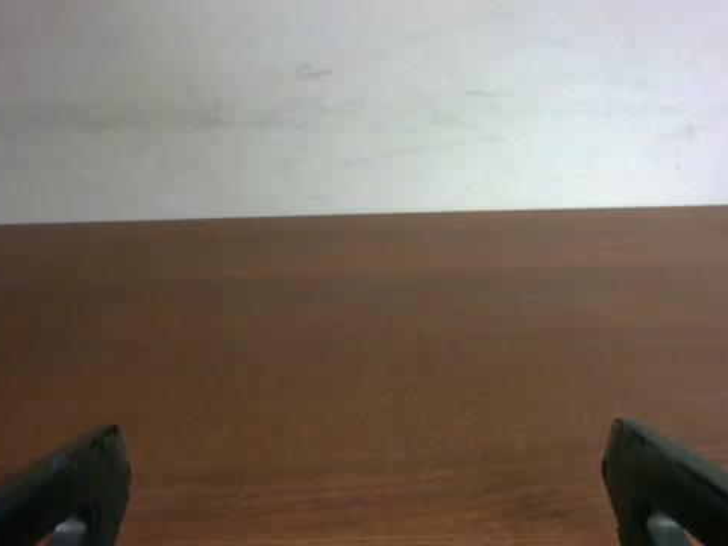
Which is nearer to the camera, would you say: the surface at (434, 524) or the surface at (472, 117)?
The surface at (434, 524) is closest.
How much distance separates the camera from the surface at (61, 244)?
It's roughly 57.7 centimeters from the lens.
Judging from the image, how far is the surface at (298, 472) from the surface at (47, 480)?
They're about 23.9 centimeters apart.
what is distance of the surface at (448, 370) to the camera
Estimated at 37.2 centimeters.
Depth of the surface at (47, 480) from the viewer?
Its depth is about 7.3 centimeters.
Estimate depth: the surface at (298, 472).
That's 29.4 centimeters.
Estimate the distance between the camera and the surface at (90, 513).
The surface at (90, 513) sits about 8.3 centimeters away.
